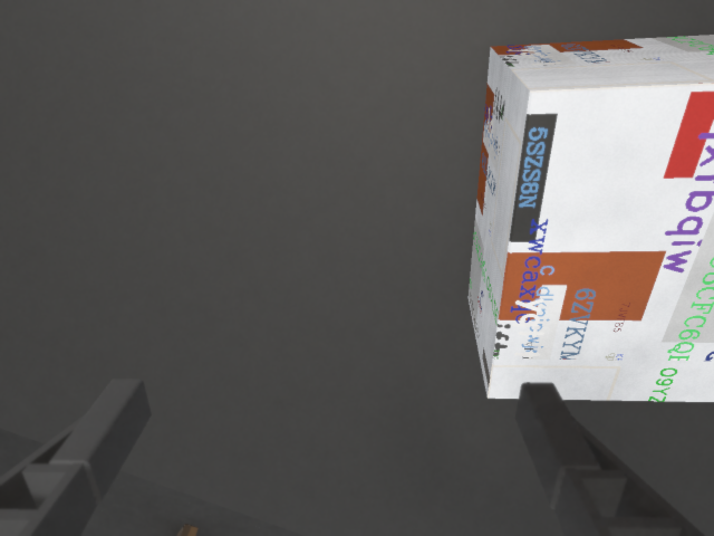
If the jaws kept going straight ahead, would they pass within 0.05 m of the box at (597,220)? No
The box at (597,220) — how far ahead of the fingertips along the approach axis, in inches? 4.1 in
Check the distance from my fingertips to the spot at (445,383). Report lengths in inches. 11.5 in
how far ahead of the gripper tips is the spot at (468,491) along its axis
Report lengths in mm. 244 mm
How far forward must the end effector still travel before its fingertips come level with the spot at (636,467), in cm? 22.7 cm
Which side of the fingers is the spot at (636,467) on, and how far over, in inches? Right 9.6 in
